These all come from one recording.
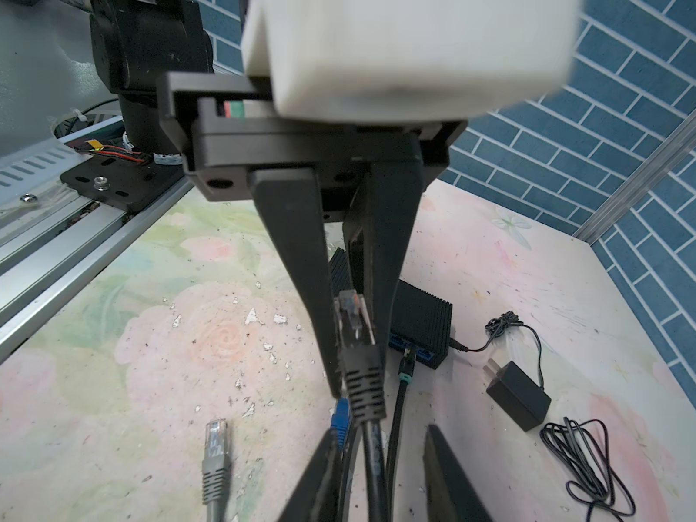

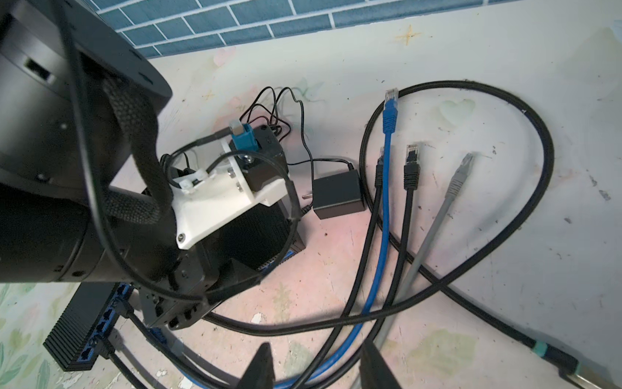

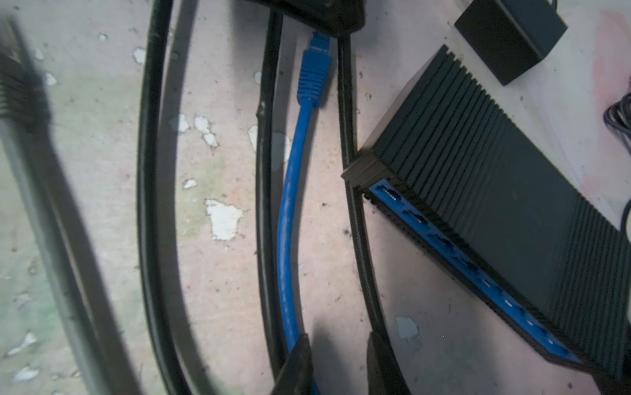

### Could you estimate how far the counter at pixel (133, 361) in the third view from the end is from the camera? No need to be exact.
0.22 meters

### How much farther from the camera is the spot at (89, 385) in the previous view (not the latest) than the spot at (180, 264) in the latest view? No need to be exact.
0.18 meters

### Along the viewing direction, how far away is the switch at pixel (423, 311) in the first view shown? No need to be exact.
0.30 meters

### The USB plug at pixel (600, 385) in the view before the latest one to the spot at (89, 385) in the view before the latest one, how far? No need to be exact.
0.48 meters

